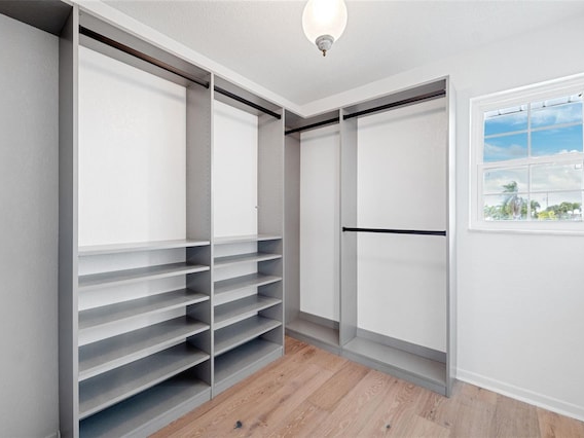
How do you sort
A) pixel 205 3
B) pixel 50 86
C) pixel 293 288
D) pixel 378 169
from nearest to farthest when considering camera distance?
1. pixel 50 86
2. pixel 205 3
3. pixel 378 169
4. pixel 293 288

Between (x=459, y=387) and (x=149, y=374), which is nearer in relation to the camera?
(x=149, y=374)

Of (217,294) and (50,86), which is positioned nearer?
(50,86)

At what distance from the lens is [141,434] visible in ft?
5.52

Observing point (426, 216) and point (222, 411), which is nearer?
point (222, 411)

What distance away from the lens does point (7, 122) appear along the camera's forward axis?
1.47m

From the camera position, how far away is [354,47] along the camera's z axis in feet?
7.81

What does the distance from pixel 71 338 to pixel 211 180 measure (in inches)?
48.7

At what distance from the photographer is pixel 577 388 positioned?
6.49 ft

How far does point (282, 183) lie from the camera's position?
9.00ft

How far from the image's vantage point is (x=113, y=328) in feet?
6.31

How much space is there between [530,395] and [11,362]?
3.27 meters

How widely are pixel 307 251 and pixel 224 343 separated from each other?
4.89 ft

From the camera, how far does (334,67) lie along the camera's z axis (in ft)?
8.85

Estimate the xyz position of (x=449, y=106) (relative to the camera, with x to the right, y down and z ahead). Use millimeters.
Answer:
(1164, -833, 2189)

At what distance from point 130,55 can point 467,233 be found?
279cm

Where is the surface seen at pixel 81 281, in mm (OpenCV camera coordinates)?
(-1232, 364, 1658)

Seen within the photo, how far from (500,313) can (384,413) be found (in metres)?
1.16

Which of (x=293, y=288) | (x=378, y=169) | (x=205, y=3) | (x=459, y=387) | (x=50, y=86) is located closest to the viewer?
(x=50, y=86)

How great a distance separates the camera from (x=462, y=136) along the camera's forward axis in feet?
7.86

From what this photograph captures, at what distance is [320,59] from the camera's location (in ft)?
8.42

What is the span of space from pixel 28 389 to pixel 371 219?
9.20 feet

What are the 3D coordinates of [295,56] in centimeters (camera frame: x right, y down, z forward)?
(3, -141, 251)
